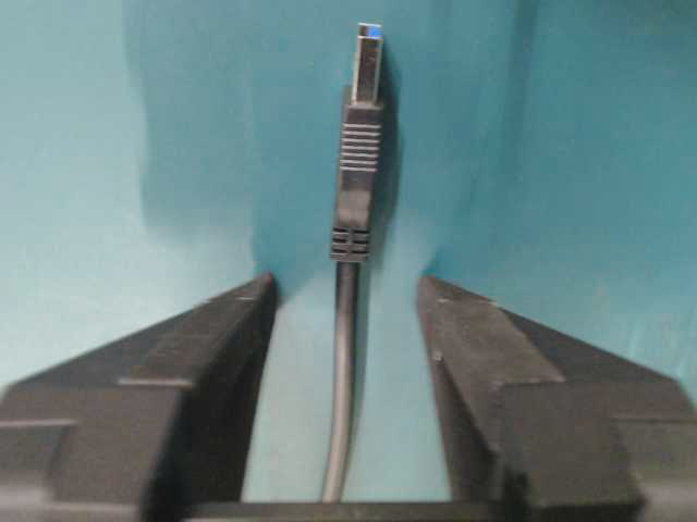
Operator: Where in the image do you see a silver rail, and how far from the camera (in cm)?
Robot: The camera can't see the silver rail from here.
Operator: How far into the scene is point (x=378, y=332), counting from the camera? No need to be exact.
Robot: 17 cm
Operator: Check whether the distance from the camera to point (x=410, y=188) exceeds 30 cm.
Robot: Nope
